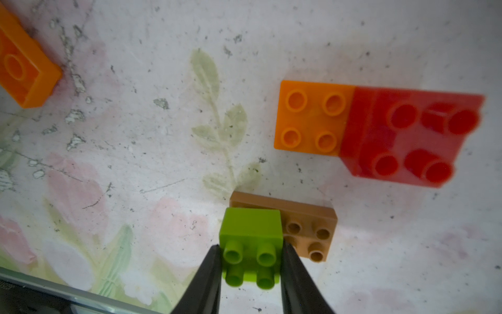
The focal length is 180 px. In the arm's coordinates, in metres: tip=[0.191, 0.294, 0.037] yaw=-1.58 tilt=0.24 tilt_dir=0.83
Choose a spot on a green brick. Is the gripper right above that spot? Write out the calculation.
Green brick: at (251, 225)
Spot straight below the gripper: (249, 253)
Offset right in the picture ≈ 0.001 m
Offset up in the picture ≈ 0.016 m
Picture right, in the arm's axes = (cos(yaw), sin(yaw)) = (cos(-1.58), sin(-1.58)) = (-0.009, -1.000)
Picture up, in the arm's axes = (-sin(yaw), cos(yaw)) = (1.000, -0.009)
Move = offset right · picture right + offset up · picture up = 0.001 · (-0.009, -1.000) + 0.016 · (1.000, -0.009) = (0.016, -0.001) m
Goal = tip + move = (0.191, 0.294) + (0.016, -0.001) = (0.207, 0.293) m
Distance to move = √(0.016² + (-0.001)²) = 0.016 m
Lined up (within 0.02 m)? 0.016 < 0.02, so yes
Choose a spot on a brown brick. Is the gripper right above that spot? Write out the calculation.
Brown brick: at (313, 233)
Spot straight below the gripper: (249, 253)
Offset right in the picture ≈ 0.035 m
Offset up in the picture ≈ 0.004 m
Picture right, in the arm's axes = (cos(yaw), sin(yaw)) = (cos(-1.58), sin(-1.58)) = (-0.009, -1.000)
Picture up, in the arm's axes = (-sin(yaw), cos(yaw)) = (1.000, -0.009)
Move = offset right · picture right + offset up · picture up = 0.035 · (-0.009, -1.000) + 0.004 · (1.000, -0.009) = (0.004, -0.035) m
Goal = tip + move = (0.191, 0.294) + (0.004, -0.035) = (0.195, 0.259) m
Distance to move = √(0.004² + (-0.035)²) = 0.035 m
Lined up (within 0.02 m)? 0.035 ≥ 0.02, so no
